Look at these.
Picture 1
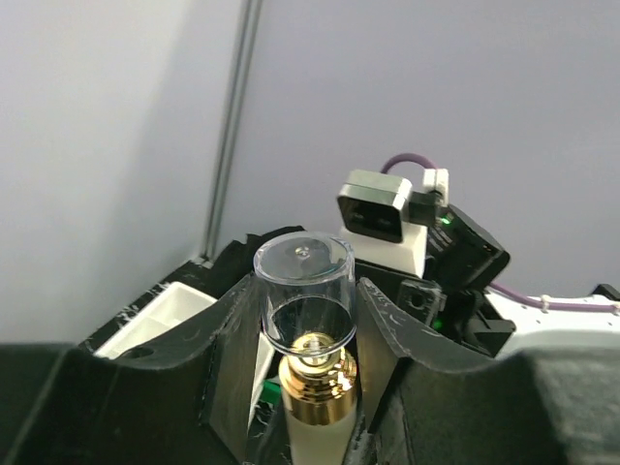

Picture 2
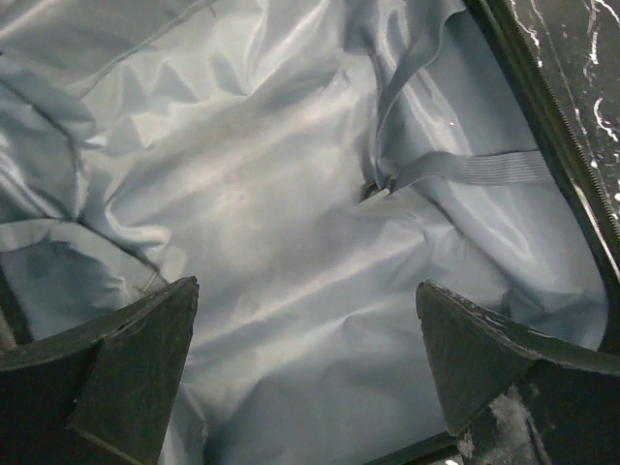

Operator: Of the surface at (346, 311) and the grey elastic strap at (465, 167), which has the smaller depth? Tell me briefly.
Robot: Looks like the grey elastic strap at (465, 167).
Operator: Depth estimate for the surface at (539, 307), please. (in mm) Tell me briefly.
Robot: Its depth is about 289 mm.
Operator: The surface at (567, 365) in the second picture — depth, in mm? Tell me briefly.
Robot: Estimated at 63 mm.
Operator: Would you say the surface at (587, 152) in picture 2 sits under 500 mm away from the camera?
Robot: yes
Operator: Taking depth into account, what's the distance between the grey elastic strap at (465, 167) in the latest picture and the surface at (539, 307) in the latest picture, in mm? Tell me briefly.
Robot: Close to 123 mm.
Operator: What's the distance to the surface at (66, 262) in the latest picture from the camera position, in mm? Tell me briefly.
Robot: The depth is 350 mm.
